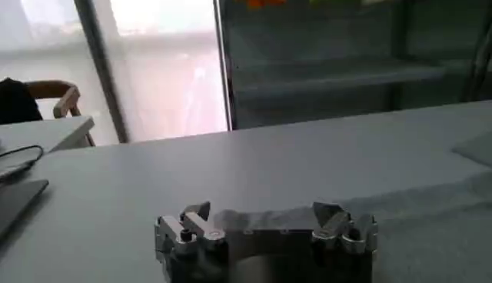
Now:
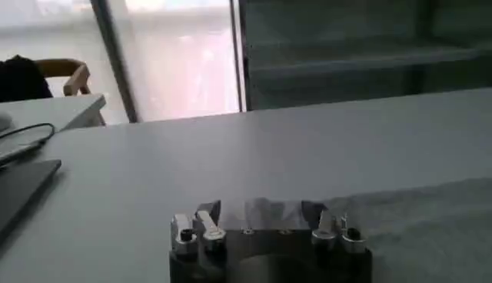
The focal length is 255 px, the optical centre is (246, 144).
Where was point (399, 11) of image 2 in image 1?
[375, 34]
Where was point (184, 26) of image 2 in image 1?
[173, 48]
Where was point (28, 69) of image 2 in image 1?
[19, 92]
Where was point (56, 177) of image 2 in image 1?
[43, 196]
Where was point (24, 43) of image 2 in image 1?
[14, 66]
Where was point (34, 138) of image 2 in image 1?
[23, 159]
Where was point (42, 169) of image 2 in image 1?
[30, 188]
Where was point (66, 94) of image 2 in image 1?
[55, 116]
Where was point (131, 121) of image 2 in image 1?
[120, 141]
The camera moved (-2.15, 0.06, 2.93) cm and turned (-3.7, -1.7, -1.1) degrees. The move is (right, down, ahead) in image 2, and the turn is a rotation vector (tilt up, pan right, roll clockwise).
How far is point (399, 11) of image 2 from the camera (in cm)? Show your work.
Match in image 1: (375, 34)
Lens distortion: small
Without the rotation = (375, 34) rotated by (3.7, 1.7, 1.1) degrees = (391, 15)
Parallax in x = 391 − 399 = -8 px, too small to triangulate
Depth ≈ 124.1 cm
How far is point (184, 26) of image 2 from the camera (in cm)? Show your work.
Match in image 1: (173, 48)
Lens distortion: small
Without the rotation = (173, 48) rotated by (3.7, 1.7, 1.1) degrees = (181, 28)
Parallax in x = 181 − 184 = -3 px, too small to triangulate
Depth ≈ 138.6 cm
